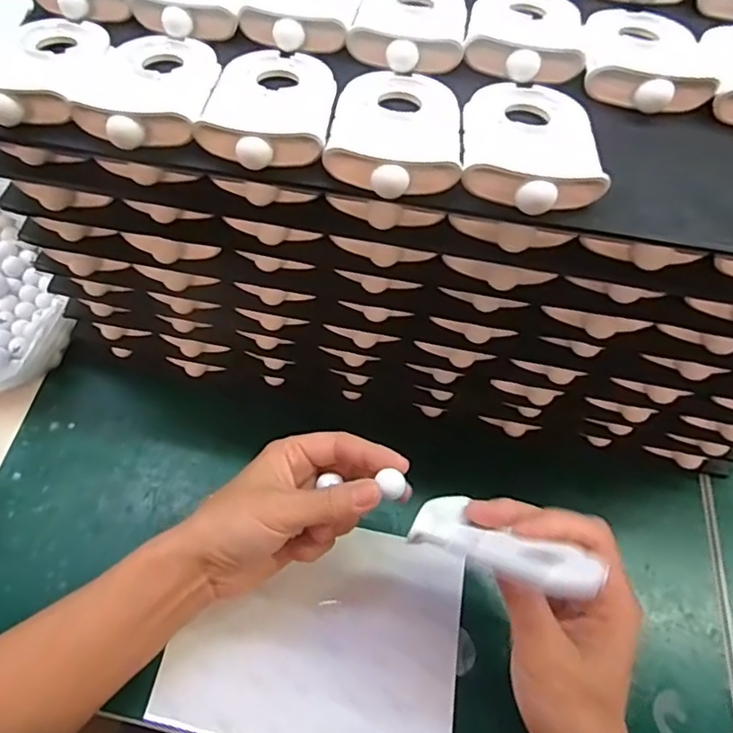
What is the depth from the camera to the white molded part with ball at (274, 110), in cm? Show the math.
Edges: (203, 110), (332, 110)
Actual size across the line of sight ≈ 6.0 cm
Size in the image = 332 − 203 = 129 px
Focal length ≈ 580 px
Distance = focal length × actual size / size in the image = 580 × 6.0 / 129 = 27.0 cm
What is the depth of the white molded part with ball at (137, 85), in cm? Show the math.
Edges: (72, 95), (210, 95)
Actual size across the line of sight ≈ 6.6 cm
Size in the image = 210 − 72 = 138 px
Distance = focal length × actual size / size in the image = 580 × 6.6 / 138 = 27.7 cm
